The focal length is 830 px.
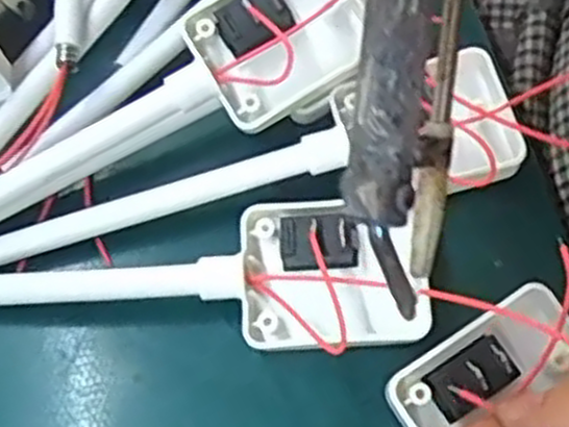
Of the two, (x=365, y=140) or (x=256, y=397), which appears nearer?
(x=365, y=140)

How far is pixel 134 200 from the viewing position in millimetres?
232

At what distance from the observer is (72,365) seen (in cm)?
21.9

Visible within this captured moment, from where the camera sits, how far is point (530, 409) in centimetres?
16.7

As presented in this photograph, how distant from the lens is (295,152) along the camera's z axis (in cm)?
23.0

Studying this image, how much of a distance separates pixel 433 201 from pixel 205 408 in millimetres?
86

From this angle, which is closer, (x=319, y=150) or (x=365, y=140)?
(x=365, y=140)

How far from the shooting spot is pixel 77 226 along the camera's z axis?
0.233 meters

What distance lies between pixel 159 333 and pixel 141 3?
0.105 meters

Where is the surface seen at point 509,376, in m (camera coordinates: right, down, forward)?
(0.053, 0.038, 0.195)

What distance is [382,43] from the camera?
0.149m

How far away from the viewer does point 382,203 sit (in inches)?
5.99

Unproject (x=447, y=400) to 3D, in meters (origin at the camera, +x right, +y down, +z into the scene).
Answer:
(0.039, 0.045, 0.199)

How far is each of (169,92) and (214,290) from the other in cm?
5.5

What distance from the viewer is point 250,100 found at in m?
0.227

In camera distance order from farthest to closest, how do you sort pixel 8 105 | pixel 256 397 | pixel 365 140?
pixel 8 105
pixel 256 397
pixel 365 140

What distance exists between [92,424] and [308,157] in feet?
0.295

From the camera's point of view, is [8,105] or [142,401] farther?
[8,105]

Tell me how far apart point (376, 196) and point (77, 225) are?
110 mm

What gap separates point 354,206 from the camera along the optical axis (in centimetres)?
15.4

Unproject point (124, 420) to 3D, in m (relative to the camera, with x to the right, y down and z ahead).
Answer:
(-0.041, 0.053, 0.216)

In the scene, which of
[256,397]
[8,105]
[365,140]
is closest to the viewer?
[365,140]
